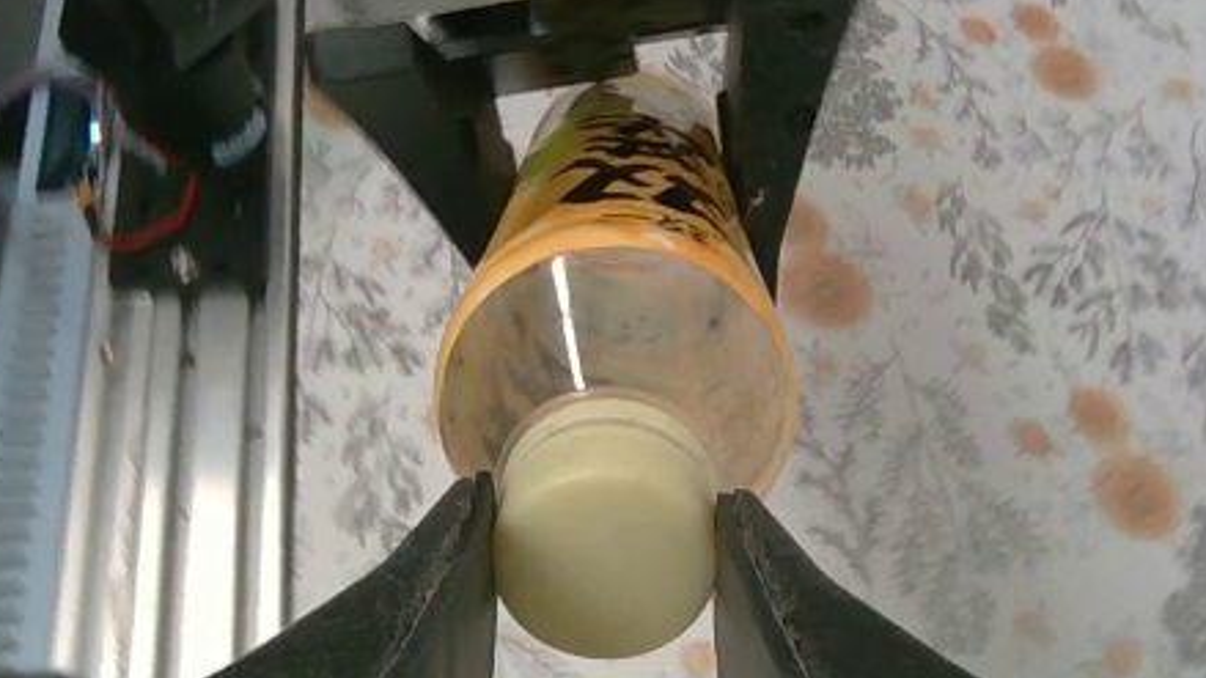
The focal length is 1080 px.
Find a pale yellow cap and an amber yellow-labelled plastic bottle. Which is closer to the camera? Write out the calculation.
Pale yellow cap: pixel (603, 481), depth ≈ 13.8 cm
Amber yellow-labelled plastic bottle: pixel (613, 371), depth ≈ 17.0 cm
Compare the depths: 13.8 < 17.0
Closer: pale yellow cap
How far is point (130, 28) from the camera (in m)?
0.430
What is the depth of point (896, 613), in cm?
46.1
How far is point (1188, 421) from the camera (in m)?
0.519
